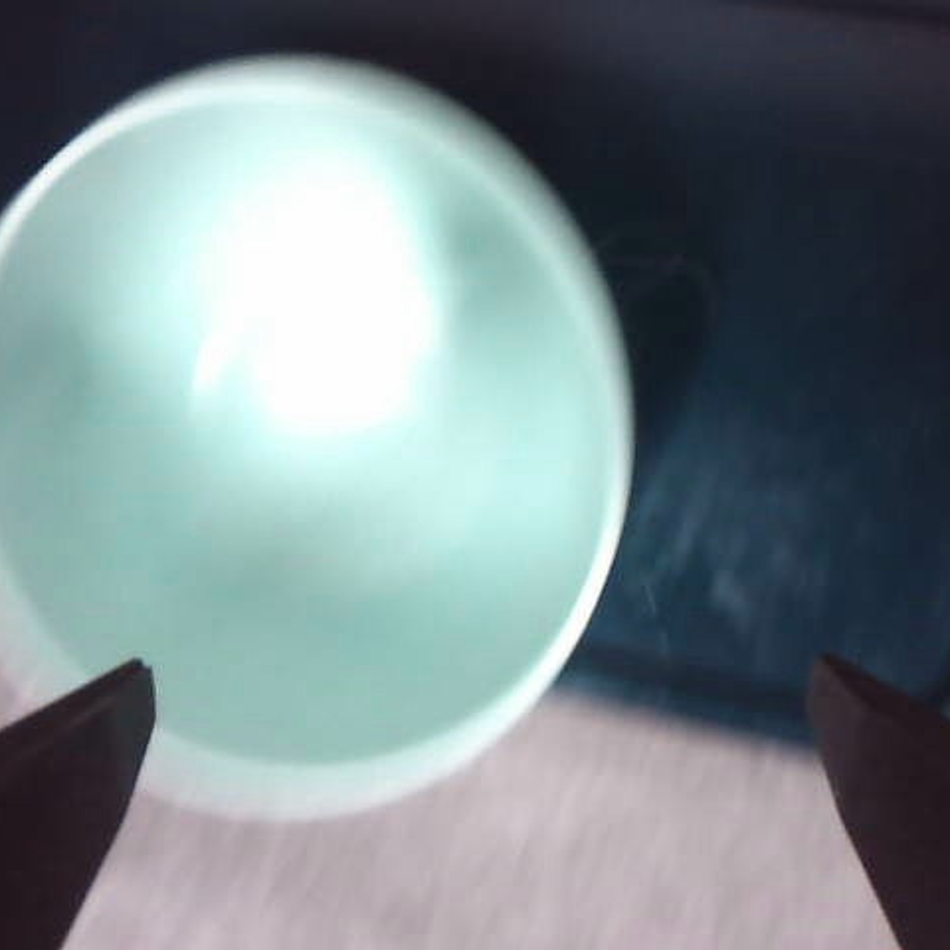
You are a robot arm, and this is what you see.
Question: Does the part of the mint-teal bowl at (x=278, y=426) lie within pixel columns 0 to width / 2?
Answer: yes

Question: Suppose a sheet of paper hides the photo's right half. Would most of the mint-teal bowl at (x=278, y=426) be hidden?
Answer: no

